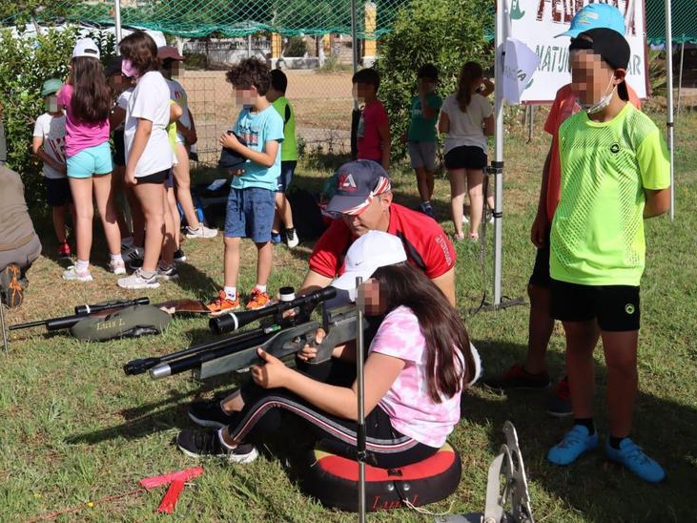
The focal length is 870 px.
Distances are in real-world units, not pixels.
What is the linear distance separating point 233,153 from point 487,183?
13.2 feet

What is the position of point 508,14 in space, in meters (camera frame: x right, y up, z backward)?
(0.97, 1.51, -5.42)

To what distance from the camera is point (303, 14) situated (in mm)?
12191

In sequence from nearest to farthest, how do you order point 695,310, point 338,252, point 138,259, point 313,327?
1. point 313,327
2. point 338,252
3. point 695,310
4. point 138,259

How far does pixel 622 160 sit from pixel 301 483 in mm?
1853

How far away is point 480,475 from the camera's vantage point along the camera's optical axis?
3825mm

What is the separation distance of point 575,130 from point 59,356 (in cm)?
327

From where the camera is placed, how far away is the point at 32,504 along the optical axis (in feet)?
11.7

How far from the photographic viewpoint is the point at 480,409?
4.50 m

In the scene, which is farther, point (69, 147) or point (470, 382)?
point (69, 147)

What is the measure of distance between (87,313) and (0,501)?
6.69ft

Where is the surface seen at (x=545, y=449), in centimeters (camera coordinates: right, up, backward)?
(90, -87, -409)

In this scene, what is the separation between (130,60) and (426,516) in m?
4.22

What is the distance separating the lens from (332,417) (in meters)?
3.47

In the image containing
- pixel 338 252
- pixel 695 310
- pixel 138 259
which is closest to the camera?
pixel 338 252

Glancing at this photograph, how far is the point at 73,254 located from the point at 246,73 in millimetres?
3022

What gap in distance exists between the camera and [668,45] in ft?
27.2

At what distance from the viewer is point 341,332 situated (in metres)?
3.12

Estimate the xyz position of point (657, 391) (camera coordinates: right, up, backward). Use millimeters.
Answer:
(1627, -689, -4750)

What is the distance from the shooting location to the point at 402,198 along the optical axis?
10.5m

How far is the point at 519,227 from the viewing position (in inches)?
337

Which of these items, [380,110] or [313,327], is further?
[380,110]

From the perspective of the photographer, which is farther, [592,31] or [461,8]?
[461,8]
